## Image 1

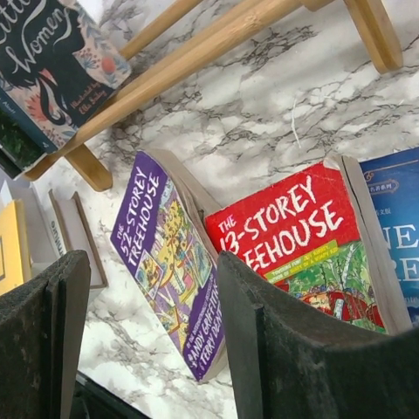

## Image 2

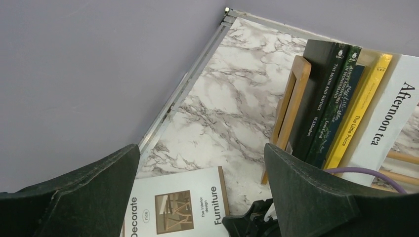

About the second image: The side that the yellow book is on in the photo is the right.
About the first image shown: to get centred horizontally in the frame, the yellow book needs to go right.
